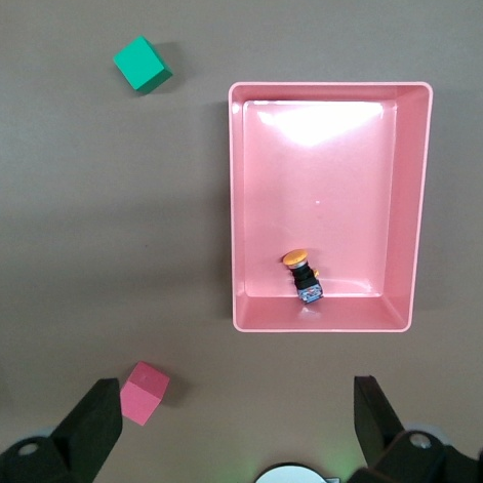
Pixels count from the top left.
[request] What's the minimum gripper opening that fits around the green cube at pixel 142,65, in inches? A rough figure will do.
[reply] 2 in
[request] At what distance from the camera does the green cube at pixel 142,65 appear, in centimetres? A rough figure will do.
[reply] 51 cm
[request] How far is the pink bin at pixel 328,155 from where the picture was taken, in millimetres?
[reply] 578 mm
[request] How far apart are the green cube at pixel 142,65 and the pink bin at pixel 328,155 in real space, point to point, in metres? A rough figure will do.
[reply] 0.28 m
